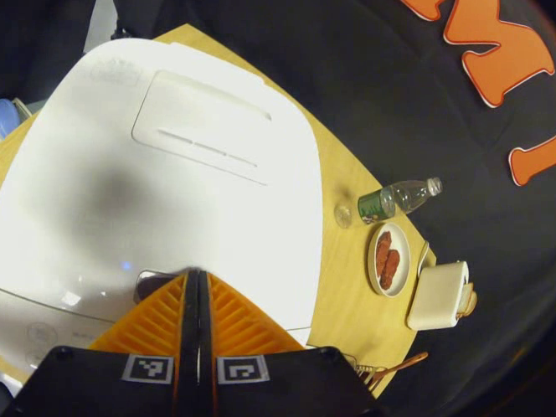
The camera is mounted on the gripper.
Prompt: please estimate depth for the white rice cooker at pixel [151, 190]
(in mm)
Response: About 151 mm.

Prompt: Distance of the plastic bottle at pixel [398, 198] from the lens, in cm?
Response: About 42.7 cm.

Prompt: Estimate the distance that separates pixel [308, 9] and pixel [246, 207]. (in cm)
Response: roughly 51.2 cm

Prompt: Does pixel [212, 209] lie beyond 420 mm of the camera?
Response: nope

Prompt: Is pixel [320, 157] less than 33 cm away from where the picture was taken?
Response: nope

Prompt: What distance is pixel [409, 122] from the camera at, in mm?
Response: It's about 542 mm away.

